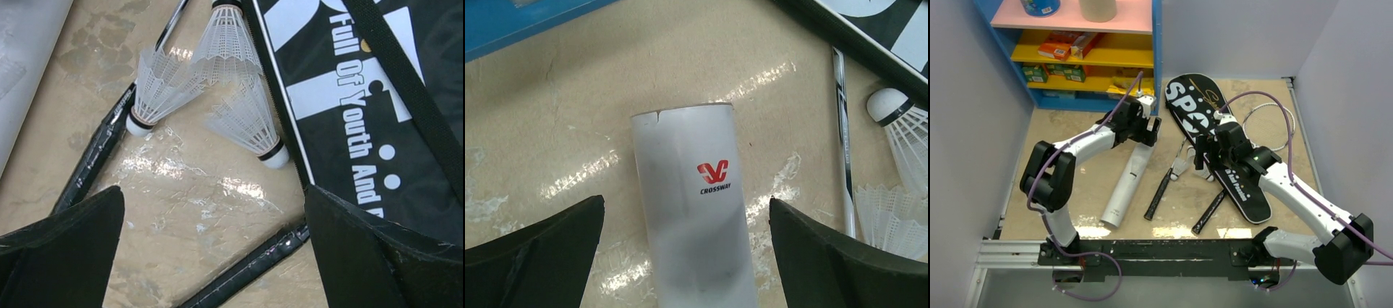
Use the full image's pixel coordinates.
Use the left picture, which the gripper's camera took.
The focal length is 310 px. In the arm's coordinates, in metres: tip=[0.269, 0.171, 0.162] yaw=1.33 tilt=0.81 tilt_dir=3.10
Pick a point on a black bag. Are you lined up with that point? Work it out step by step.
Black bag: at (431, 24)
Going straight down, the gripper lands at: (247, 160)
Offset right in the image: about 0.139 m
Offset up in the image: about 0.108 m
Image right, in the arm's axes = (cos(yaw), sin(yaw)) = (cos(1.33), sin(1.33)) = (0.238, 0.971)
Image up, in the arm's axes = (-sin(yaw), cos(yaw)) = (-0.971, 0.238)
Move = offset right * image right + offset up * image up = 0.139 * (0.238, 0.971) + 0.108 * (-0.971, 0.238) = (-0.072, 0.161) m
Goal = tip + move = (0.269, 0.171) + (-0.072, 0.161) = (0.197, 0.332) m
Distance to move = sqrt((-0.072)^2 + 0.161^2) = 0.176 m
Lined up (within 0.02 m)? 0.176 >= 0.02, so no
